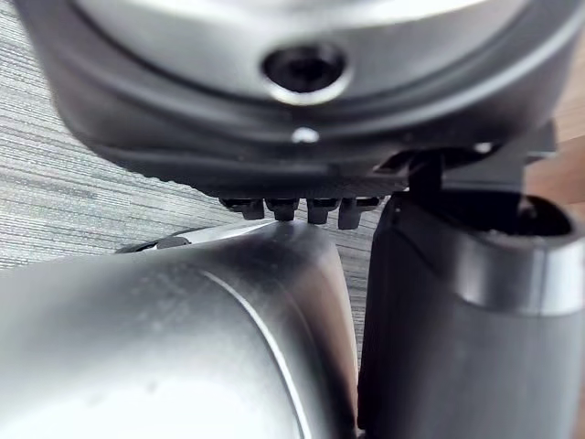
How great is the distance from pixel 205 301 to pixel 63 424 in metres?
0.029

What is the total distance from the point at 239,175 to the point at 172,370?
0.044 metres

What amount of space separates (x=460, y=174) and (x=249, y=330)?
0.176ft

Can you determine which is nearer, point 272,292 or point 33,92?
point 272,292

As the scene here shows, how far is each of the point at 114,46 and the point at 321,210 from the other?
110 millimetres

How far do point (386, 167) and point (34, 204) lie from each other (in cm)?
54.4

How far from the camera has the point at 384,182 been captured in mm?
74

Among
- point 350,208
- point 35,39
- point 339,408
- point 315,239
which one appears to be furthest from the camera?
point 315,239

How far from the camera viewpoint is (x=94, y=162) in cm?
43.9

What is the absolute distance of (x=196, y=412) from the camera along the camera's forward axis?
4.6 centimetres

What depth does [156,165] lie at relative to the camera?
0.062 m

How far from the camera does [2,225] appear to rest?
386mm

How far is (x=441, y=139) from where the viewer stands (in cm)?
4.9

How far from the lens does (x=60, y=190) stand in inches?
16.46

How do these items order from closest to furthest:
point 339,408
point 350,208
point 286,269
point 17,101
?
1. point 339,408
2. point 286,269
3. point 350,208
4. point 17,101

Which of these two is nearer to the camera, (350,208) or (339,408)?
(339,408)

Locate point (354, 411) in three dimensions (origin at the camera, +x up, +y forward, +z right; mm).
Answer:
(-47, 73, 13)

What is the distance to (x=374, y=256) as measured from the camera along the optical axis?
0.067 metres

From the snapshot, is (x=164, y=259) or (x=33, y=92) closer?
(x=164, y=259)

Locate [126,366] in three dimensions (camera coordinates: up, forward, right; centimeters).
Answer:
(-2.2, 4.5, -3.0)

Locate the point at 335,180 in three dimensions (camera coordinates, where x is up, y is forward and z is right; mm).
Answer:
(14, 73, 8)

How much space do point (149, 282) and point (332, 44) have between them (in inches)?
2.34

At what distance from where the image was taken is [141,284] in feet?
0.198
